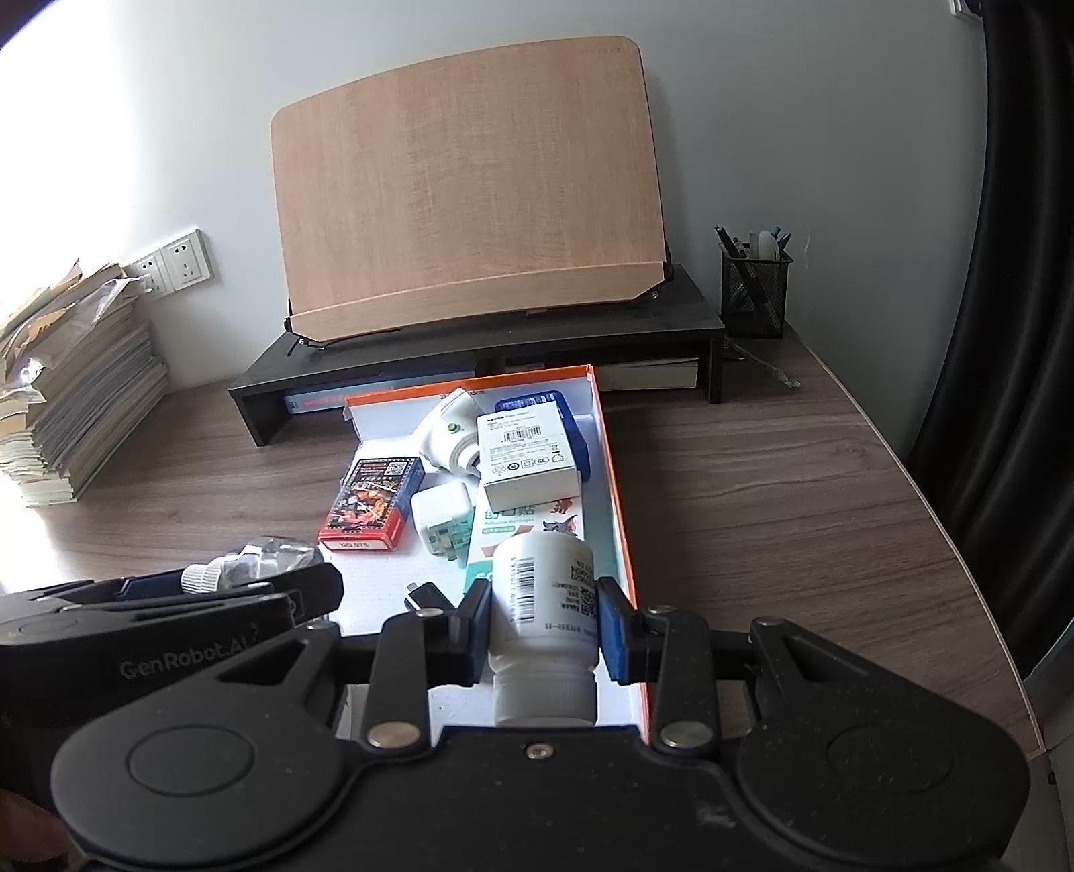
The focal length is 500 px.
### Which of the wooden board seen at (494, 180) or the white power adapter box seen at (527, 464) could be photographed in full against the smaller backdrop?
The white power adapter box.

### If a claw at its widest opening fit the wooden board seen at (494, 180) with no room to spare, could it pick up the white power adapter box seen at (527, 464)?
Yes.

